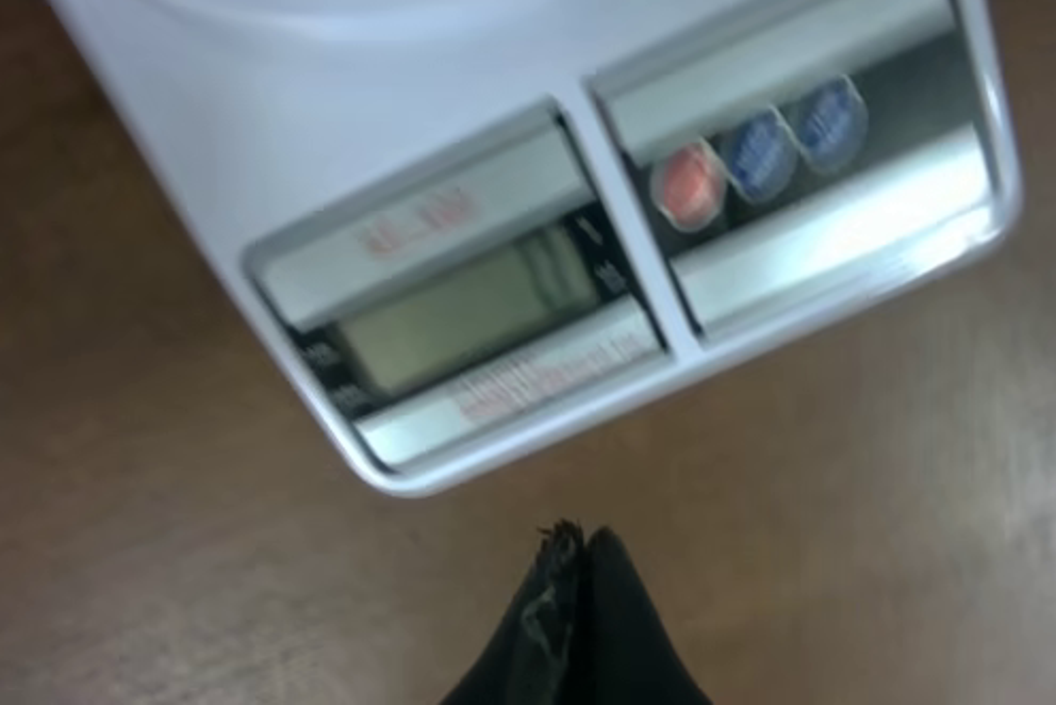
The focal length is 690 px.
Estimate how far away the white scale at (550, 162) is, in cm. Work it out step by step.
Actual span: about 16.4 cm
Edge pixels: (182, 217), (1014, 217)
Span in the image = 1014 - 182 = 832 px
Depth = focal length * actual span / span in the image = 690 * 16.4 / 832 = 13.6 cm
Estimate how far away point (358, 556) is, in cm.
17.2
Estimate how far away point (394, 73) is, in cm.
12.4
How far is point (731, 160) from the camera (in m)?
0.133
